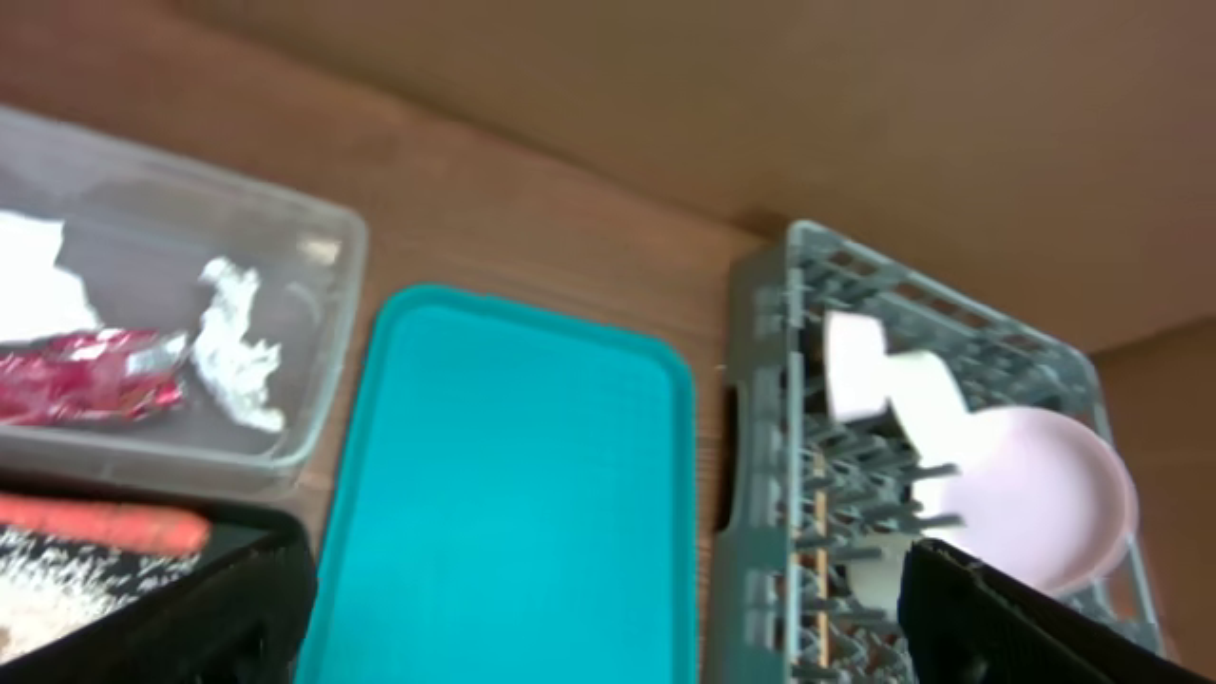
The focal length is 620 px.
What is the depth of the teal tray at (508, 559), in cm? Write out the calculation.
Actual span ≈ 30.3 cm
Opposite edges: (339, 484), (692, 484)
Span in the image = 692 − 339 = 353 px
Distance from the camera = focal length × actual span / span in the image = 620 × 30.3 / 353 = 53.2 cm
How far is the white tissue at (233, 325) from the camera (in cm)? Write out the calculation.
Actual span ≈ 11.5 cm
Opposite edges: (230, 262), (240, 423)
Span in the image = √((240 − 230)² + (423 − 262)²) = 161 px
Distance from the camera = focal length × actual span / span in the image = 620 × 11.5 / 161 = 44.3 cm
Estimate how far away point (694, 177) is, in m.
0.683
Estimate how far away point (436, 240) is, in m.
0.573
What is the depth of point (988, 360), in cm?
81.4
